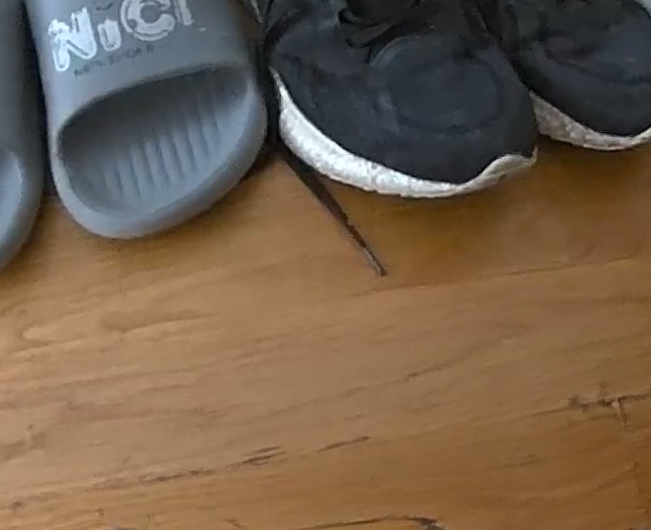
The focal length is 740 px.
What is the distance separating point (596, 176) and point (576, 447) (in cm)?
14.4

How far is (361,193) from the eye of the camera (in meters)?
0.342

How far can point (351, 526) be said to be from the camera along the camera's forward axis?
268 mm

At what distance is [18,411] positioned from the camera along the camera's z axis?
0.285 m

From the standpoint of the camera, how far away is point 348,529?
0.877 feet

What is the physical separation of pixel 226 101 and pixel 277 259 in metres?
0.077

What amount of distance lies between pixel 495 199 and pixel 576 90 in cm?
6.6

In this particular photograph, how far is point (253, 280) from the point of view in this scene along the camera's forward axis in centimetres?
31.8

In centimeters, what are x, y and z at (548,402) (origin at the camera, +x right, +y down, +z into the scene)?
(9.4, 5.7, 29.6)

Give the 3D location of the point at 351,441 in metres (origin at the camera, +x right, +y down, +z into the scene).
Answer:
(0.010, 0.070, 0.285)

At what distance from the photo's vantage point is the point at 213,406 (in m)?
0.290

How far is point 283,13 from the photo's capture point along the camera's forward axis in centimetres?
32.7

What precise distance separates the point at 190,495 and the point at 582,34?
27.5cm

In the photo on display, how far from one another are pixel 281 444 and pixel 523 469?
98 mm

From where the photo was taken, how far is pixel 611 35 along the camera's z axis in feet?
1.091

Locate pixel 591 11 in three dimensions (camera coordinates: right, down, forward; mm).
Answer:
(129, -131, 337)

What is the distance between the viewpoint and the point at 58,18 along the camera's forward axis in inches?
12.13

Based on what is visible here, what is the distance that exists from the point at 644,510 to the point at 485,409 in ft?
0.268
